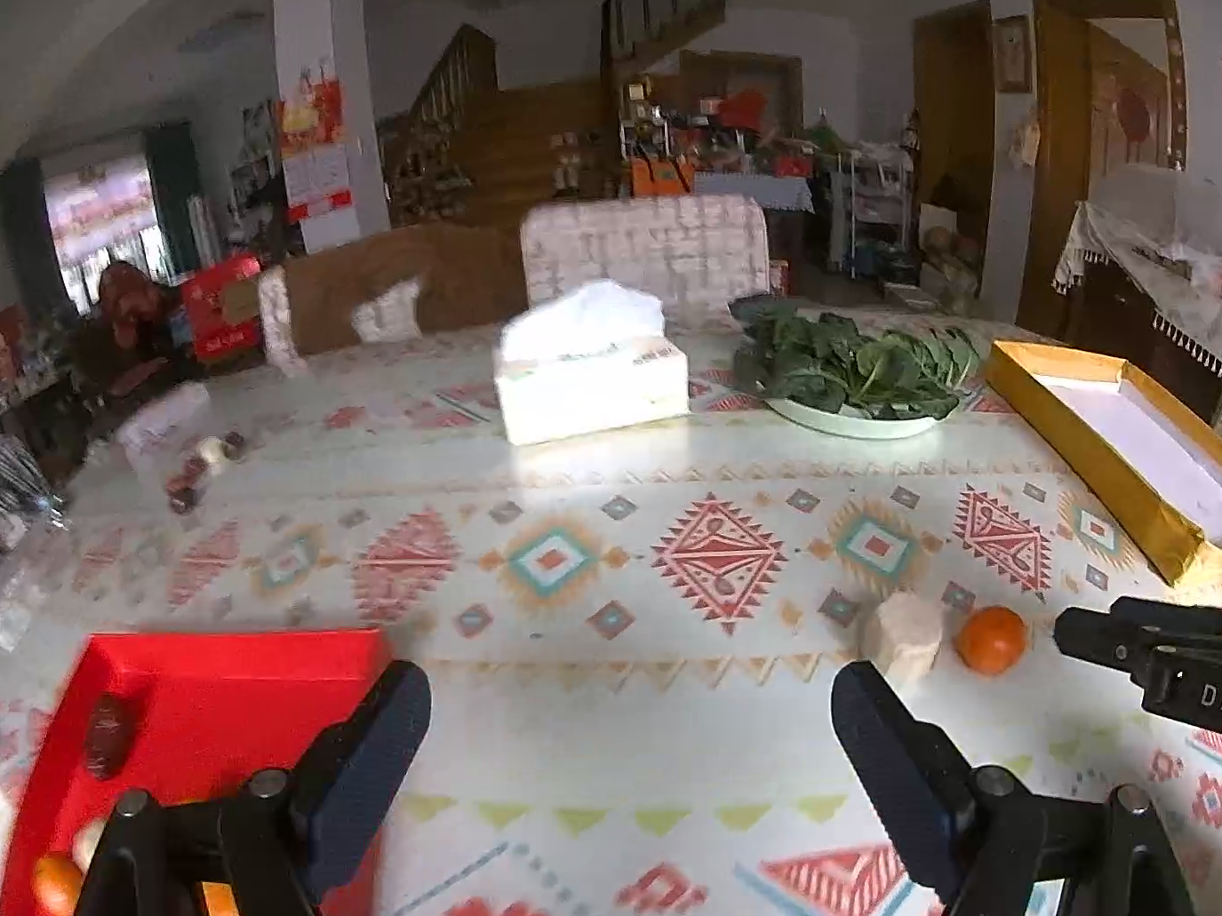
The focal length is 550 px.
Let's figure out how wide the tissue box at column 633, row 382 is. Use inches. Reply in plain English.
Roughly 2.2 inches.
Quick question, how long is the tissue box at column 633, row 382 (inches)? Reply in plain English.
I'd guess 5.3 inches.
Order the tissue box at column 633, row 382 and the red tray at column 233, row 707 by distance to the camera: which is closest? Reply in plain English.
The red tray, it seems.
